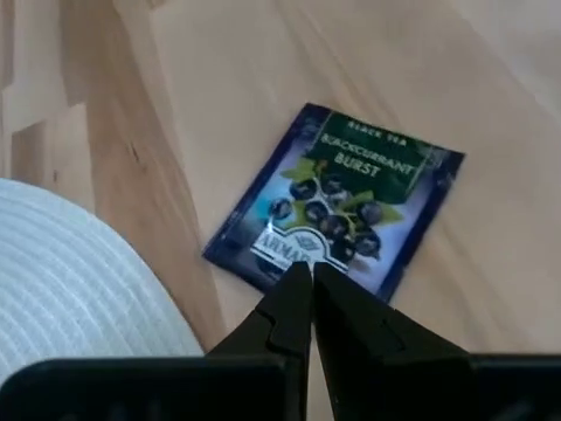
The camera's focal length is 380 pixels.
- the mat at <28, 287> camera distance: 15 centimeters.
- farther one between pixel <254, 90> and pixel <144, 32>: Pixel <144, 32>.
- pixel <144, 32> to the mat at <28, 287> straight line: 14 centimeters.
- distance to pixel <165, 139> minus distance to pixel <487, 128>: 3 centimeters.
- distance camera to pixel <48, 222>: 16 centimeters.
